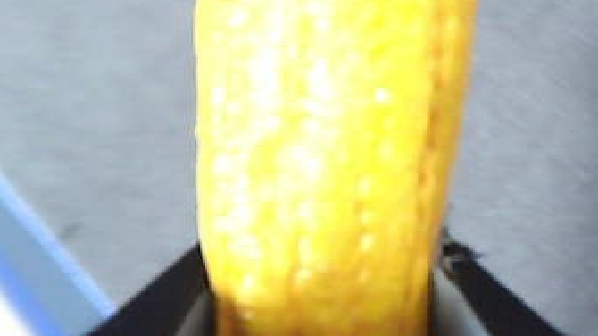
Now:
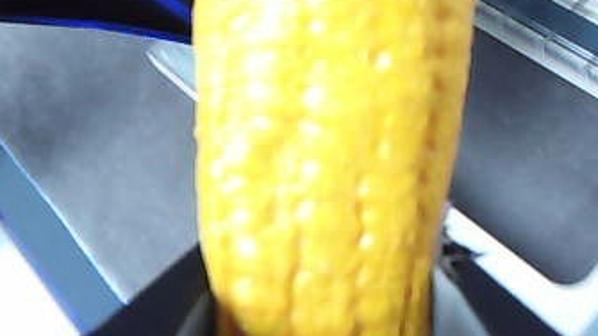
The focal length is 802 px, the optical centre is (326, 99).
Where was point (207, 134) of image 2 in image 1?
moved
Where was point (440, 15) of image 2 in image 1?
moved
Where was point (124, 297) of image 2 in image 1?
[3, 184]
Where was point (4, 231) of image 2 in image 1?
out of view
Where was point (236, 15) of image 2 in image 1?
moved
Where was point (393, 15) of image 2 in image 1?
moved
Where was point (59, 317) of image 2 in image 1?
out of view
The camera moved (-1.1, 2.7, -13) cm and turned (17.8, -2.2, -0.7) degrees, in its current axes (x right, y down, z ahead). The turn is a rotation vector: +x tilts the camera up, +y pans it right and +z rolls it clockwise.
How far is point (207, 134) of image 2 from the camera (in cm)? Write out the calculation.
Same point in image 1: it moved, so can't triangulate
Estimated depth ≈ 10.4 cm
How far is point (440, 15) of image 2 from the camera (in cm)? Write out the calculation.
Same point in image 1: it moved, so can't triangulate
Estimated depth ≈ 10.2 cm
